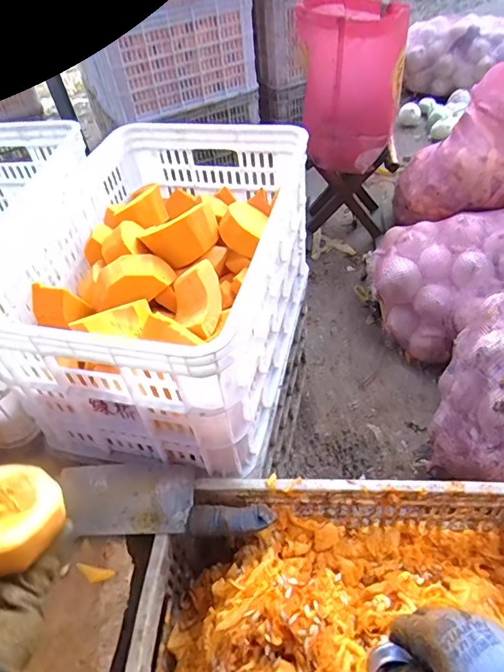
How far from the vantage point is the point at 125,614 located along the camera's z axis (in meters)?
0.565

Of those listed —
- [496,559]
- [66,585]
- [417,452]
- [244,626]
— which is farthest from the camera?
[417,452]

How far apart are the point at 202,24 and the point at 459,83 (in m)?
1.376

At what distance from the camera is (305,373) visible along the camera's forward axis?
113.5 centimetres

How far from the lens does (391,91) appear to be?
3.617 feet

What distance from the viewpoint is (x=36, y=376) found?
1.992 feet

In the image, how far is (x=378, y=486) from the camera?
634 millimetres

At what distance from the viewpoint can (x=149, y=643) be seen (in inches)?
21.56

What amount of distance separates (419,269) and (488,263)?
160 millimetres

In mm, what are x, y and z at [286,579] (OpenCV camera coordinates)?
(43, 301, 593)

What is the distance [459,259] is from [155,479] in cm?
82.6

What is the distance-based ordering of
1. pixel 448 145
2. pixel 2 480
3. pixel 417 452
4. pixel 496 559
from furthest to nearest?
pixel 448 145, pixel 417 452, pixel 496 559, pixel 2 480

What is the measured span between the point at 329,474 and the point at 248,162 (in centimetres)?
62.3

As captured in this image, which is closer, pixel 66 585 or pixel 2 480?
pixel 2 480

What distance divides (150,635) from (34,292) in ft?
1.511

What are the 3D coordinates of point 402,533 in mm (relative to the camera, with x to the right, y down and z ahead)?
(215, 281, 679)

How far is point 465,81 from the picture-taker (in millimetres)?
2194

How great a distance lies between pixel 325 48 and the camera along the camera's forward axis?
107.3 cm

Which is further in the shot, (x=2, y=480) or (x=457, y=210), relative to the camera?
(x=457, y=210)

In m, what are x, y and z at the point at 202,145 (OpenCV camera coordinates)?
(-0.089, -0.346, 0.866)

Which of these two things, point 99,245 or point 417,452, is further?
point 417,452

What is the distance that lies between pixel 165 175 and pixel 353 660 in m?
0.815

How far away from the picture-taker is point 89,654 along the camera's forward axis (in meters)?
0.539
